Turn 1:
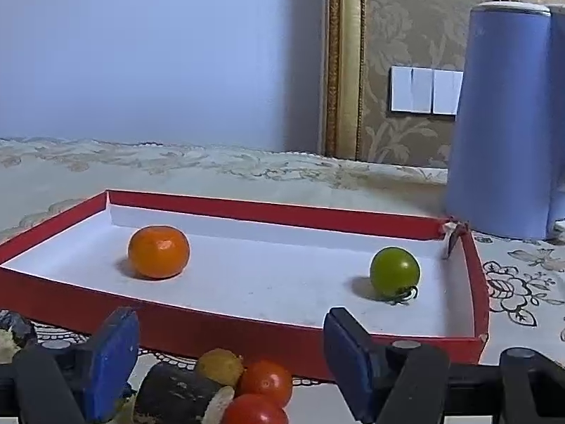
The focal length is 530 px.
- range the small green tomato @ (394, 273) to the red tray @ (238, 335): 5 inches
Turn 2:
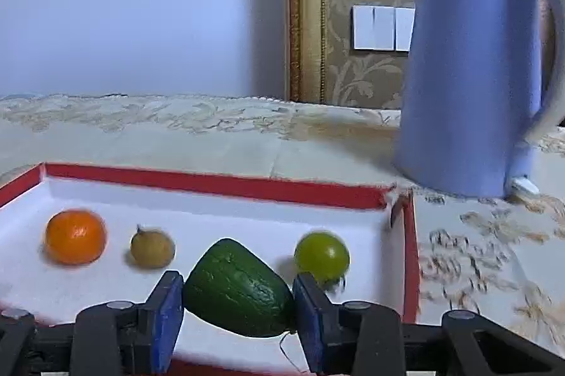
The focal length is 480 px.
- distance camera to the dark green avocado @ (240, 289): 5 inches
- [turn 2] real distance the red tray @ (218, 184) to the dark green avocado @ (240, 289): 10 inches
